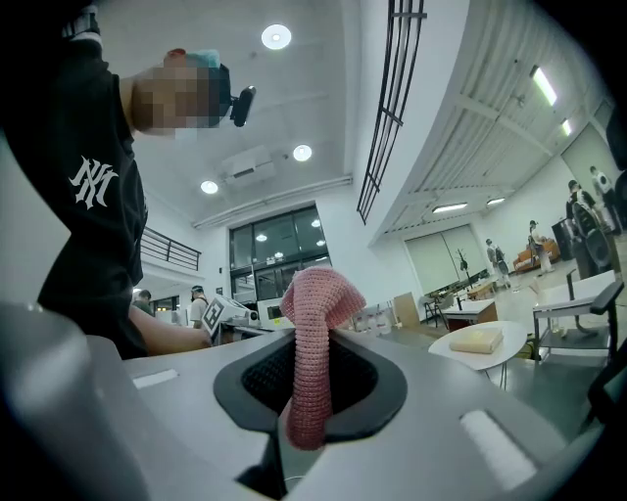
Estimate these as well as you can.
Given 0.21 m, is the pink knitted cloth @ column 314, row 322 nearer the camera than that?
a: Yes
b: No
a: Yes
Give an estimate of the distance between the spot at pixel column 213, row 268 and the pink knitted cloth @ column 314, row 322.
a: 10.47 m
b: 5.87 m
b: 5.87 m
Judging from the image, how far is the spot at pixel column 438, row 278 from the spot at pixel column 331, row 227?
a: 3.94 m
b: 1.90 m
a: 3.94 m
How far is the spot at pixel column 326, row 138 from the spot at pixel column 377, row 131?
a: 5.38 m
b: 2.58 m
b: 2.58 m
How far from the spot at pixel column 425, row 309 is the spot at pixel column 388, row 336?
a: 4.13 m
b: 2.56 m
c: 1.59 m
c: 1.59 m
What's the z-distance of the spot at pixel column 331, row 227 from the camera?
a: 2.74 m
b: 8.30 m
c: 4.77 m
c: 4.77 m
